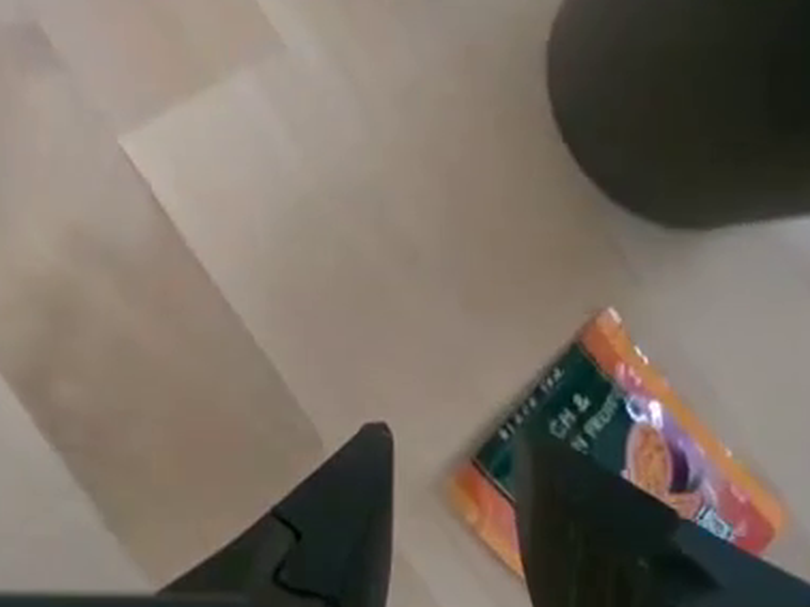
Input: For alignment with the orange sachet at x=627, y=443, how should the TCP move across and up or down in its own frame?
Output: 5.0 centimeters to the right, then 2.9 centimeters down
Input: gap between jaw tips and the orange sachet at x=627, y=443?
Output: 8.4 centimeters
